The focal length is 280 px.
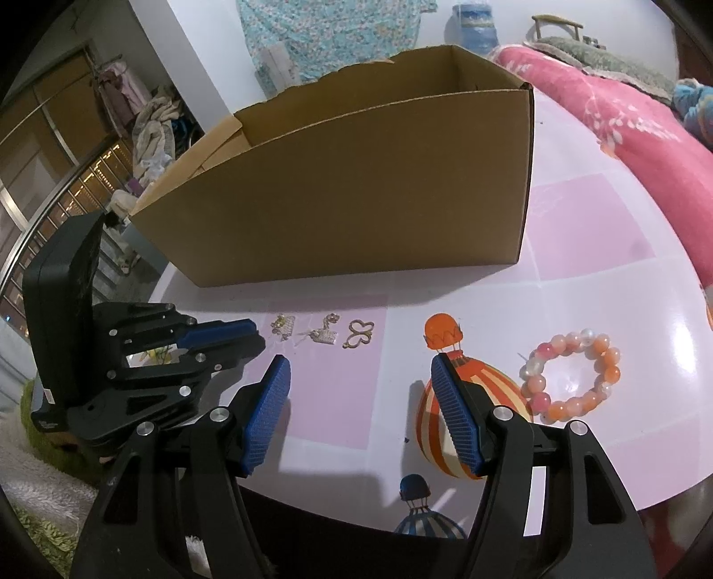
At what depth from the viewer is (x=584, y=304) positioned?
4.82 inches

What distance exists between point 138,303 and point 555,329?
0.28 m

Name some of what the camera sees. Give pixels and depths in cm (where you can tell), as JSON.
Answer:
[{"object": "cardboard box", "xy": [357, 178], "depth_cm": 12.2}, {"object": "beaded bracelet", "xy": [573, 372]}, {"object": "table", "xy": [579, 232], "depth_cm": 14.6}]

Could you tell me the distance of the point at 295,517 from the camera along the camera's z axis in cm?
11.1

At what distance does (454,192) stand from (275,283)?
15.5 cm

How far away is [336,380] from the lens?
15.3 cm

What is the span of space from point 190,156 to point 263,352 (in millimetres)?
231

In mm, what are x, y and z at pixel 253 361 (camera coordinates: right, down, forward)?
(-78, 49, 179)

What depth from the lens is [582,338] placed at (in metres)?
0.11

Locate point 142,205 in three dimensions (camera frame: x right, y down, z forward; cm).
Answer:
(-20.2, -7.9, 17.9)

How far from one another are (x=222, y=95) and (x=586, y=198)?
5.994ft

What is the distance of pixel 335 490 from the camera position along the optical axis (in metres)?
0.12

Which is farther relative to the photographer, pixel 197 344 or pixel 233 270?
pixel 233 270

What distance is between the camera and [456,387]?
3.45 inches

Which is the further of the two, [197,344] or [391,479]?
[197,344]

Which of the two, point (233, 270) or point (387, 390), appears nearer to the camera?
point (387, 390)

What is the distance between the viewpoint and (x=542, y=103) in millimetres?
258

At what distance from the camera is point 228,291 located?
0.23m
